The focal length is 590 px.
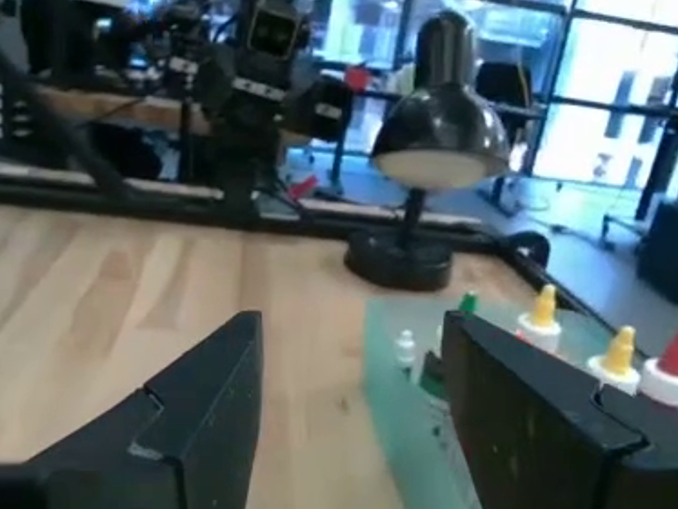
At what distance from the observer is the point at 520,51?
4.524m

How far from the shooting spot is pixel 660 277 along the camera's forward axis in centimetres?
344.0

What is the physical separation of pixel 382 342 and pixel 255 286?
225 mm

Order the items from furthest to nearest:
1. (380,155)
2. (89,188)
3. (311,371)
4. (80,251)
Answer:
1. (89,188)
2. (80,251)
3. (380,155)
4. (311,371)

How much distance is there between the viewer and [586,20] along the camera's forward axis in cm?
454.5

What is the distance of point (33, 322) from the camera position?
0.463 meters

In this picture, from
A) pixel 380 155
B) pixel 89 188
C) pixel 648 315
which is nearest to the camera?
pixel 380 155

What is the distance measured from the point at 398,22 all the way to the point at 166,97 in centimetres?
290.0

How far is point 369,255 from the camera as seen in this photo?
0.675 metres

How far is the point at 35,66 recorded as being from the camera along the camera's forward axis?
74.48 inches

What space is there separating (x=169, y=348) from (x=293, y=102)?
0.261 metres

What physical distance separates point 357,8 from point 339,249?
12.764 feet

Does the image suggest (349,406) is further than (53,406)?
Yes

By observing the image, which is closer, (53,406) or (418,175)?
(53,406)

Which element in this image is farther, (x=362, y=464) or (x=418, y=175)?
(x=418, y=175)

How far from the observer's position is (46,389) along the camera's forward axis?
1.268 ft

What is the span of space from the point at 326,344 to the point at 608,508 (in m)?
0.451

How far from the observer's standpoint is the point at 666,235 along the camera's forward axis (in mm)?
3428

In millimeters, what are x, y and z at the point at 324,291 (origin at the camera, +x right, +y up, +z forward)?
(-16, -39, 619)

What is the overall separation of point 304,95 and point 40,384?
34.7 cm

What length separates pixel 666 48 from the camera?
4.686 meters

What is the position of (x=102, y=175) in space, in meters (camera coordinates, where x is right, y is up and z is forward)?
(-0.299, 0.100, 0.733)

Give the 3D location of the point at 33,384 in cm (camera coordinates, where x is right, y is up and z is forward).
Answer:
(-20.6, -8.8, 39.0)
